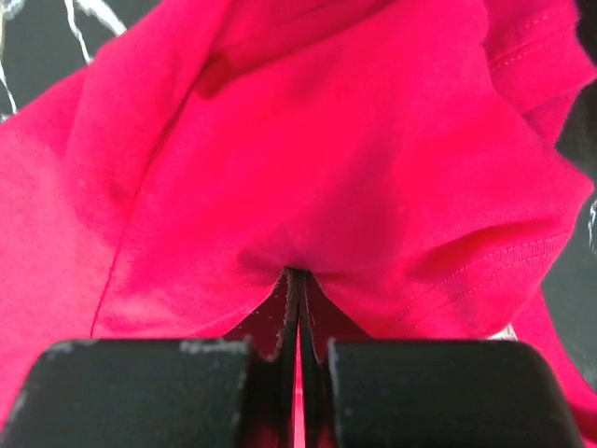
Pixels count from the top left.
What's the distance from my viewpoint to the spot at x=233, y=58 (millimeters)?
Looks like 120 millimeters.

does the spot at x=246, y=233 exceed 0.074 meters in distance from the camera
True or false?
True.

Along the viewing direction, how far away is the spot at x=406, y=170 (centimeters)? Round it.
12 centimeters or so.

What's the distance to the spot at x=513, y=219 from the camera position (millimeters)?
The spot at x=513, y=219 sits about 127 millimeters away.

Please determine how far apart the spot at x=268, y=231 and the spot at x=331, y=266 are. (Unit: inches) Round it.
It comes to 1 inch.

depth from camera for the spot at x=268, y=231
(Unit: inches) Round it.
The depth is 5 inches.

